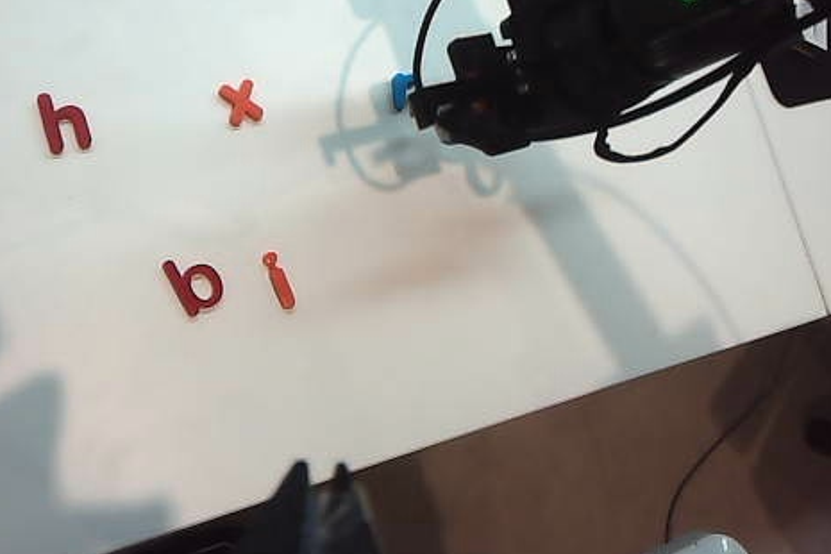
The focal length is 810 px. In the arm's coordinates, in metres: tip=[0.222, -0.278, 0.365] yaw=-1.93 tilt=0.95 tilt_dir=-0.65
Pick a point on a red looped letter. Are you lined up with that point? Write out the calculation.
Red looped letter: at (193, 283)
Spot straight below the gripper: (107, 490)
Gap right in the picture: about 0.027 m
Gap up in the picture: about 0.102 m
Picture right, in the arm's axes = (cos(yaw), sin(yaw)) = (cos(-1.93), sin(-1.93)) = (-0.352, -0.936)
Picture up, in the arm's axes = (-sin(yaw), cos(yaw)) = (0.936, -0.352)
Move = gap right * picture right + gap up * picture up = 0.027 * (-0.352, -0.936) + 0.102 * (0.936, -0.352) = (0.086, -0.061) m
Goal = tip + move = (0.222, -0.278) + (0.086, -0.061) = (0.308, -0.339) m
Distance to move = sqrt(0.086^2 + (-0.061)^2) = 0.105 m
Lined up (within 0.02 m)? 0.105 >= 0.02, so no
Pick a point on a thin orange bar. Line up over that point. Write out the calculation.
Thin orange bar: at (277, 276)
Spot straight below the gripper: (107, 490)
Gap right in the picture: about 0.071 m
Gap up in the picture: about 0.110 m
Picture right, in the arm's axes = (cos(yaw), sin(yaw)) = (cos(-1.93), sin(-1.93)) = (-0.352, -0.936)
Picture up, in the arm's axes = (-sin(yaw), cos(yaw)) = (0.936, -0.352)
Move = gap right * picture right + gap up * picture up = 0.071 * (-0.352, -0.936) + 0.110 * (0.936, -0.352) = (0.078, -0.105) m
Goal = tip + move = (0.222, -0.278) + (0.078, -0.105) = (0.300, -0.383) m
Distance to move = sqrt(0.078^2 + (-0.105)^2) = 0.131 m
Lined up already (within 0.02 m)? 0.131 >= 0.02, so no
